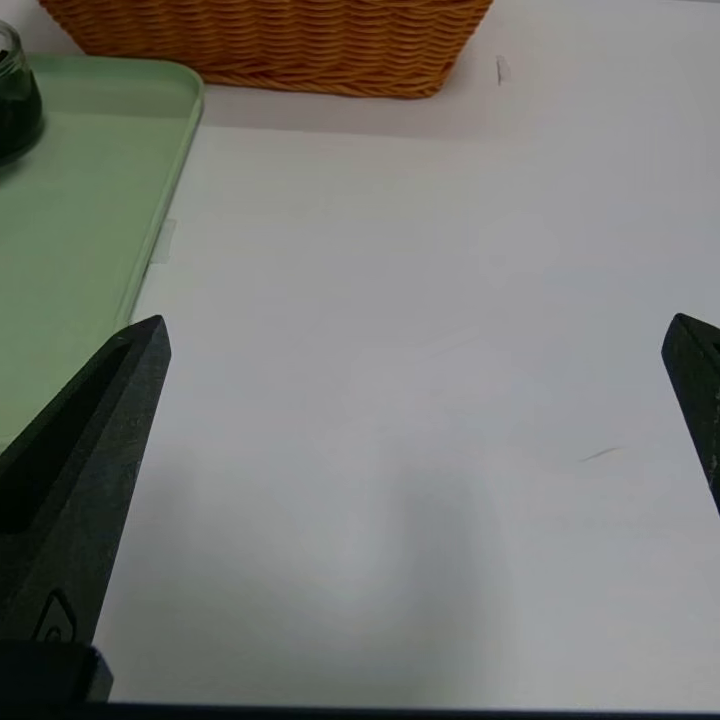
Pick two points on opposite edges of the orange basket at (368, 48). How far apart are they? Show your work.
Actual size ≈ 22.9 cm
Edges: (81, 49), (461, 49)
Size in the image = 461 − 81 = 380 px
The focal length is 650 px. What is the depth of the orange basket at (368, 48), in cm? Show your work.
Depth = focal length × actual size / size in the image = 650 × 22.9 / 380 = 39.2 cm
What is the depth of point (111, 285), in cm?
29.6
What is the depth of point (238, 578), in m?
0.219
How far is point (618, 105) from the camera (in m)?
0.415
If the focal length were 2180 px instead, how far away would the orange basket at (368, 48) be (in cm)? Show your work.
Depth = focal length × actual size / size in the image = 2180 × 22.9 / 380 = 131.4 cm
